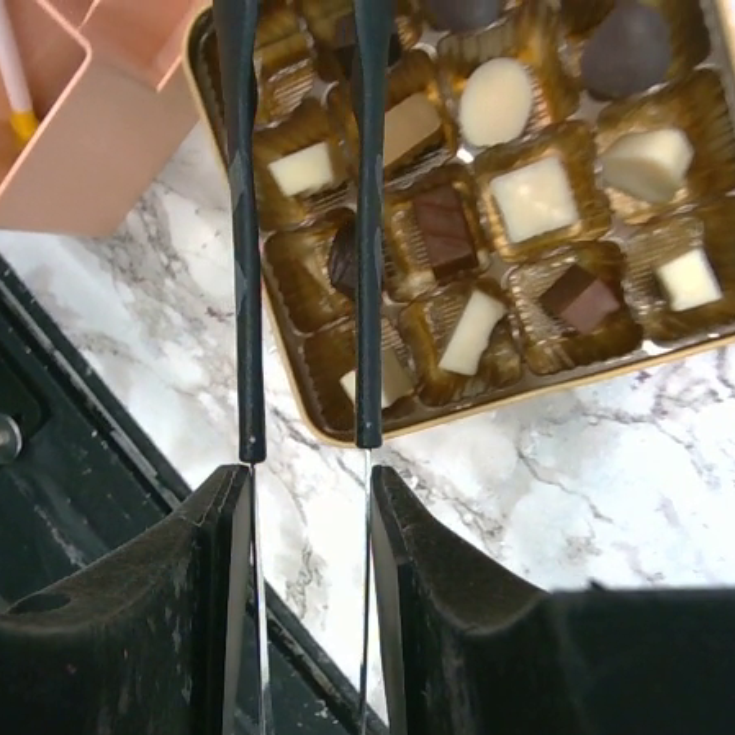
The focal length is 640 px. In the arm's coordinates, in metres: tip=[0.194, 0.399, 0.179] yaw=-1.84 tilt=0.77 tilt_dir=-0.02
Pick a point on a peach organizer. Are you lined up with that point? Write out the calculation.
Peach organizer: at (115, 110)
Spot straight below the gripper: (394, 407)
Error right in the picture ≈ -0.108 m
Error up in the picture ≈ 0.121 m
Picture right, in the arm's axes = (cos(yaw), sin(yaw)) = (cos(-1.84), sin(-1.84)) = (-0.266, -0.964)
Picture up, in the arm's axes = (-sin(yaw), cos(yaw)) = (0.964, -0.266)
Move = error right * picture right + error up * picture up = -0.108 * (-0.266, -0.964) + 0.121 * (0.964, -0.266) = (0.145, 0.072) m
Target = tip + move = (0.194, 0.399) + (0.145, 0.072) = (0.339, 0.471) m
Distance to move = sqrt(0.145^2 + 0.072^2) = 0.162 m
Lined up (within 0.02 m)? 0.162 >= 0.02, so no
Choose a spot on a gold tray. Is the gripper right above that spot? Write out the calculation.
Gold tray: at (727, 211)
Spot straight below the gripper: (394, 407)
Error right in the picture ≈ 0.118 m
Error up in the picture ≈ 0.071 m
Picture right, in the arm's axes = (cos(yaw), sin(yaw)) = (cos(-1.84), sin(-1.84)) = (-0.266, -0.964)
Picture up, in the arm's axes = (-sin(yaw), cos(yaw)) = (0.964, -0.266)
Move = error right * picture right + error up * picture up = 0.118 * (-0.266, -0.964) + 0.071 * (0.964, -0.266) = (0.037, -0.133) m
Target = tip + move = (0.194, 0.399) + (0.037, -0.133) = (0.231, 0.266) m
Distance to move = sqrt(0.037^2 + (-0.133)^2) = 0.138 m
Lined up (within 0.02 m)? 0.138 >= 0.02, so no
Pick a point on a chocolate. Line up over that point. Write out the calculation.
Chocolate: at (578, 298)
Spot straight below the gripper: (394, 407)
Error right in the picture ≈ 0.070 m
Error up in the picture ≈ 0.042 m
Picture right, in the arm's axes = (cos(yaw), sin(yaw)) = (cos(-1.84), sin(-1.84)) = (-0.266, -0.964)
Picture up, in the arm's axes = (-sin(yaw), cos(yaw)) = (0.964, -0.266)
Move = error right * picture right + error up * picture up = 0.070 * (-0.266, -0.964) + 0.042 * (0.964, -0.266) = (0.022, -0.079) m
Target = tip + move = (0.194, 0.399) + (0.022, -0.079) = (0.216, 0.320) m
Distance to move = sqrt(0.022^2 + (-0.079)^2) = 0.082 m
Lined up before moving (within 0.02 m)? 0.082 >= 0.02, so no
